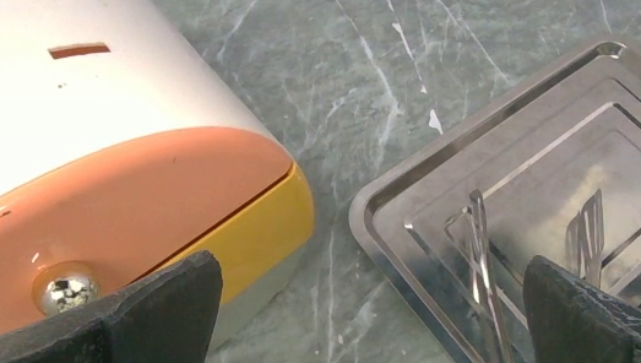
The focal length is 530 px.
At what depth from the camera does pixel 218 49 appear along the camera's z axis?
54.7cm

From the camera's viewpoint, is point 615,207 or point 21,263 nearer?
point 21,263

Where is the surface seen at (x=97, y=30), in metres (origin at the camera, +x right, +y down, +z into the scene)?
(-0.096, -0.066, 0.248)

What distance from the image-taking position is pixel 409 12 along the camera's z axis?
55.2 centimetres

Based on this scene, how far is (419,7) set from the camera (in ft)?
1.820

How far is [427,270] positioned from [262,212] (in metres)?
0.191

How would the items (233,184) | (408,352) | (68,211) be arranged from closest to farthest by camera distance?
(68,211), (233,184), (408,352)

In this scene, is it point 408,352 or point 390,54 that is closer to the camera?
point 408,352

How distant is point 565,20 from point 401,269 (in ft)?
1.076

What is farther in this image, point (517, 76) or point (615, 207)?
point (517, 76)

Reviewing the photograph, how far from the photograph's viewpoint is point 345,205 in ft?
1.493

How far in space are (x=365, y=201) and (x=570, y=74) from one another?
0.248 m

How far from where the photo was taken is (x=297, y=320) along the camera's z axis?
0.413 metres

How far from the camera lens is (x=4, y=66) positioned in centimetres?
22.2

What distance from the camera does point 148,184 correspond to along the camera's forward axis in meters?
0.217

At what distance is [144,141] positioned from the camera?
208 millimetres

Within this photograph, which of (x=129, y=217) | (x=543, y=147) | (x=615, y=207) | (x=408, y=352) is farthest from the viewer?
(x=543, y=147)

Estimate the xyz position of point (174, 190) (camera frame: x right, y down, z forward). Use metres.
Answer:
(-0.059, 0.004, 0.229)

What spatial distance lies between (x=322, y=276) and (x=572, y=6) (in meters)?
0.393

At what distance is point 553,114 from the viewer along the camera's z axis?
0.479 metres

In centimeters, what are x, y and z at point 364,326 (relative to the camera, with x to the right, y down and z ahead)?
(3.5, 11.3, 40.5)

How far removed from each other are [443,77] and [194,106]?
0.332 m
